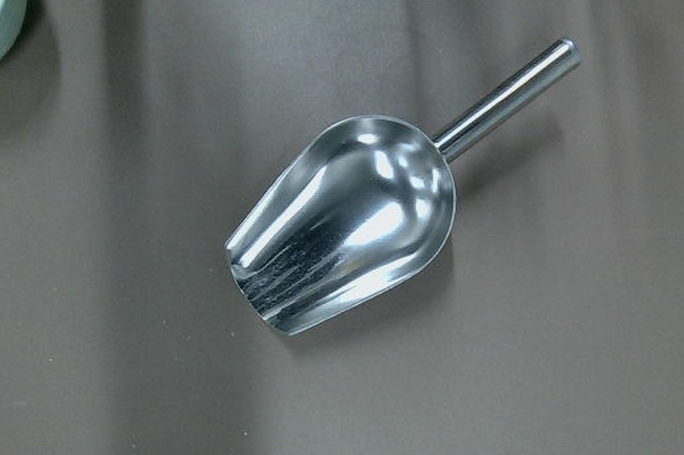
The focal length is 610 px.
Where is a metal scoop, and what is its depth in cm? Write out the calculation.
Location: (353, 219)
Opposite edges: (354, 117), (453, 215)
Size in the image = sqrt((453 - 354)**2 + (215 - 117)**2) = 139 px
Actual size ~ 7.8 cm
Depth = focal length * actual size / size in the image = 610 * 7.8 / 139 = 34.2 cm
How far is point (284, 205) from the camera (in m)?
0.356
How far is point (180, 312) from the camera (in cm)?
37.8
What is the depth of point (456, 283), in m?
0.380
